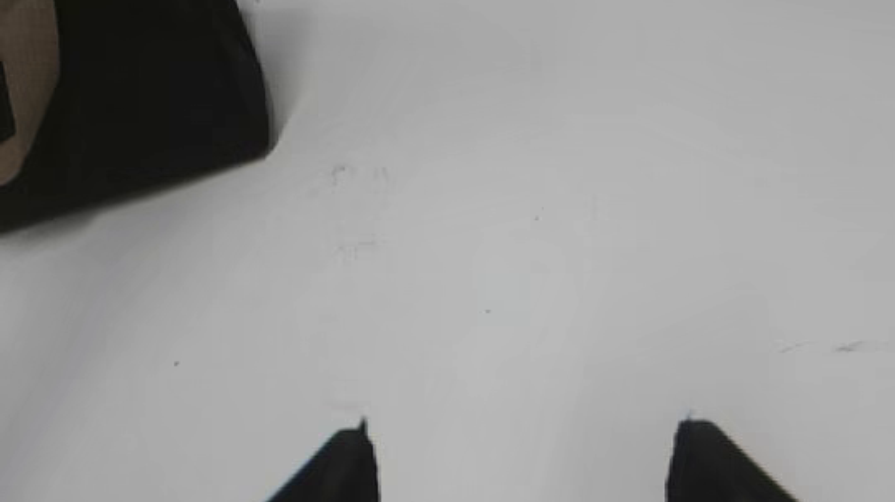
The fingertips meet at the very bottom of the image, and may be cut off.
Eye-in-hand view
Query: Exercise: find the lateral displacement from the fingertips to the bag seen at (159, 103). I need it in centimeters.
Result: left 18.4 cm
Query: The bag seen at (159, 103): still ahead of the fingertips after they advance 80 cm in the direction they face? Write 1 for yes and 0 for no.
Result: 0
